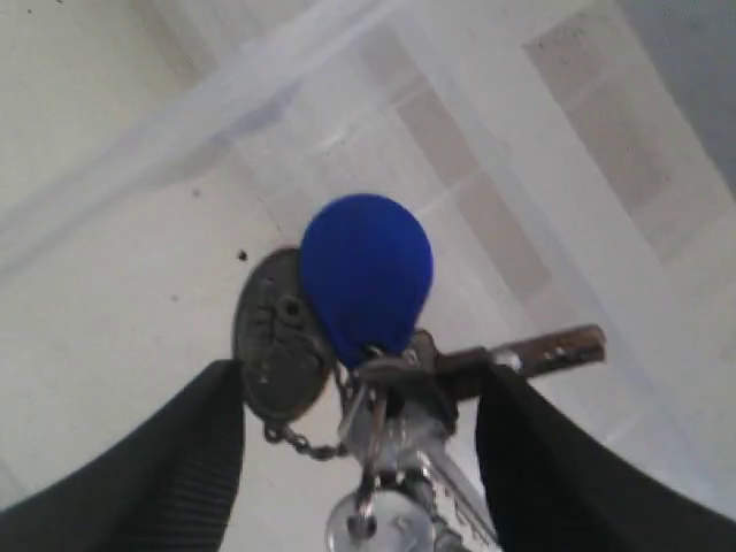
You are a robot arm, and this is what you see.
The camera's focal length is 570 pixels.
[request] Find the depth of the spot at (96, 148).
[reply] 25.0 cm
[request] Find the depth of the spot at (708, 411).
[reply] 33.5 cm
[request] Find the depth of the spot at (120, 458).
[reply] 7.9 cm
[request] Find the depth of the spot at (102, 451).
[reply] 23.3 cm
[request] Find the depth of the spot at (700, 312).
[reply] 34.5 cm
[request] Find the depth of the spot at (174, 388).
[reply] 24.4 cm
